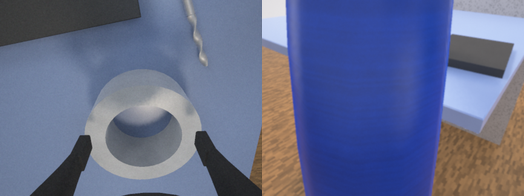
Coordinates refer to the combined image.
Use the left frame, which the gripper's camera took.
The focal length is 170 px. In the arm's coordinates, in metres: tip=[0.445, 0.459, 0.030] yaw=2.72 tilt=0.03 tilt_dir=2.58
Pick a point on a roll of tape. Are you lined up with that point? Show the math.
Roll of tape: at (148, 150)
Going straight down, the gripper lands at: (140, 99)
Gap right in the image ≈ 0.006 m
Gap up in the image ≈ -0.057 m
Image right, in the arm's axes = (cos(yaw), sin(yaw)) = (cos(2.72), sin(2.72)) = (-0.912, 0.409)
Image up, in the arm's axes = (-sin(yaw), cos(yaw)) = (-0.409, -0.912)
Move = gap right × image right + gap up × image up = 0.006 × (-0.912, 0.409) + (-0.057) × (-0.409, -0.912) = (0.018, 0.054) m
New position = tip + move = (0.445, 0.459) + (0.018, 0.054) = (0.463, 0.513) m
Length of the move = √(0.018² + 0.054²) = 0.057 m
Lined up (within 0.02 m)? 0.057 ≥ 0.02, so no
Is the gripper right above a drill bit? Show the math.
Drill bit: at (189, 8)
Going straight down, the gripper lands at: (140, 99)
Gap right in the image ≈ 0.047 m
Gap up in the image ≈ 0.097 m
Image right, in the arm's axes = (cos(yaw), sin(yaw)) = (cos(2.72), sin(2.72)) = (-0.912, 0.409)
Image up, in the arm's axes = (-sin(yaw), cos(yaw)) = (-0.409, -0.912)
Move = gap right × image right + gap up × image up = 0.047 × (-0.912, 0.409) + 0.097 × (-0.409, -0.912) = (-0.083, -0.069) m
New position = tip + move = (0.445, 0.459) + (-0.083, -0.069) = (0.362, 0.390) m
Length of the move = √((-0.083)² + (-0.069)²) = 0.108 m
Lined up (within 0.02 m)? 0.108 ≥ 0.02, so no
